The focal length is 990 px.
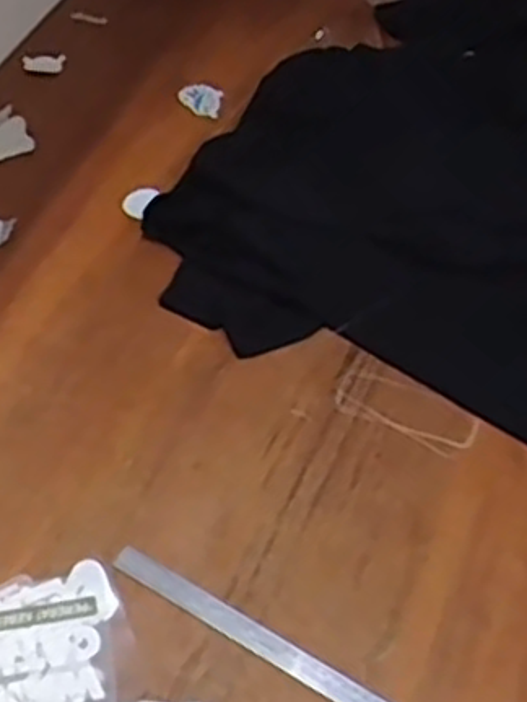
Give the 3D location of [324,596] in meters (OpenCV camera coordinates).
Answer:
(0.057, 0.229, 0.922)

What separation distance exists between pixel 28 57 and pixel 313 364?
2.309 feet

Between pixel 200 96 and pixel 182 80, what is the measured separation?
36 millimetres

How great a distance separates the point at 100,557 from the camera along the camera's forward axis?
938 mm

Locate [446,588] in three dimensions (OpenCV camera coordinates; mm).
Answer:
(173, 225, 938)

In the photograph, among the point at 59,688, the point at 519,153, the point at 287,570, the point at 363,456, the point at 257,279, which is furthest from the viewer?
the point at 519,153

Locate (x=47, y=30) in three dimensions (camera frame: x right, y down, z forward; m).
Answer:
(-0.333, -0.494, 1.520)

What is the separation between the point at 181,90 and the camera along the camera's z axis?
4.658ft

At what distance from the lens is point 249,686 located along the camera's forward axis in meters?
0.87

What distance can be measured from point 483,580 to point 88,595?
372 millimetres

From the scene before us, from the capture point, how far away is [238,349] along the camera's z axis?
1123 millimetres

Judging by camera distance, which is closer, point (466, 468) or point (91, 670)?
point (91, 670)

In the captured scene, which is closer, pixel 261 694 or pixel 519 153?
pixel 261 694

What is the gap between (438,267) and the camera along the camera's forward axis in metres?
1.22

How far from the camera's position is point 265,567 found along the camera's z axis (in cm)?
93.4

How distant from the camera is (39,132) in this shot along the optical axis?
1336 mm

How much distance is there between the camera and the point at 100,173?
4.209 feet

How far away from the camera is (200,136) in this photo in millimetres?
1357

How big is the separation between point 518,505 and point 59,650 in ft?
1.53

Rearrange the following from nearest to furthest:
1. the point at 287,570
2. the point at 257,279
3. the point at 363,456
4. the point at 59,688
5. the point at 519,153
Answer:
1. the point at 59,688
2. the point at 287,570
3. the point at 363,456
4. the point at 257,279
5. the point at 519,153

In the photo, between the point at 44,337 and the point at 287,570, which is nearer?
the point at 287,570

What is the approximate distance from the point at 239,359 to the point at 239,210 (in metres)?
0.21

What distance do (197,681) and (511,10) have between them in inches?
44.61
